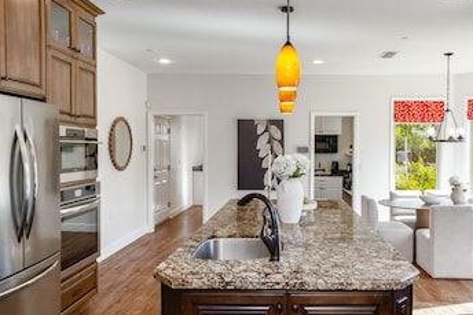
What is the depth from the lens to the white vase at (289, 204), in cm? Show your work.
Opposite edges: (289, 178), (291, 224)
Physical span parallel to the image plane ≈ 32.2 cm
Span in the image = √((291 - 289)² + (224 - 178)²) = 46 px
Focal length ≈ 420 px
Depth = focal length · physical span / span in the image = 420 · 32.2 / 46 = 294.0 cm
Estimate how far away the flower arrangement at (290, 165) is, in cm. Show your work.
Opposite edges: (271, 167), (309, 167)
Physical span parallel to the image plane ≈ 25.9 cm
Span in the image = 309 - 271 = 38 px
Depth = focal length · physical span / span in the image = 420 · 25.9 / 38 = 286.3 cm
